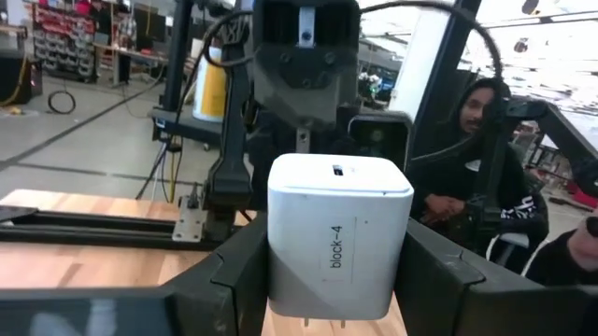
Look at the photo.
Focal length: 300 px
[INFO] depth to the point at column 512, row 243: 131.0 centimetres
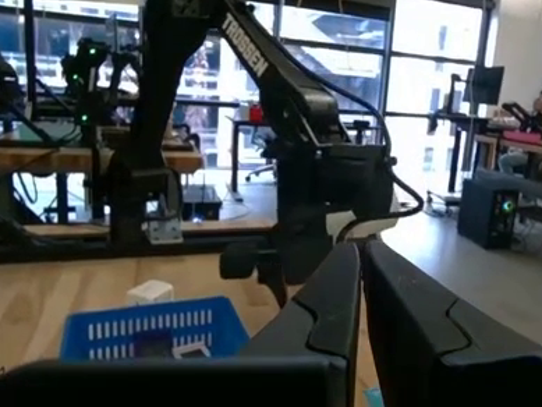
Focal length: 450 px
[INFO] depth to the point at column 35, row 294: 62.0 centimetres
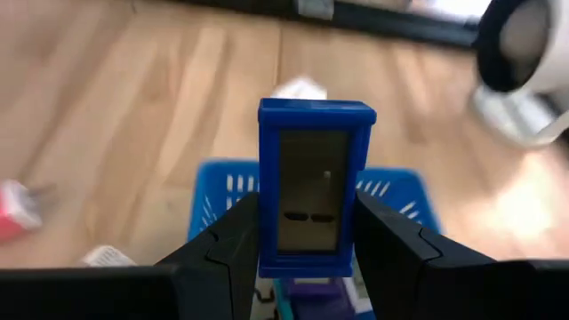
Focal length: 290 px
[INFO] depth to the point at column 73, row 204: 21.3 centimetres
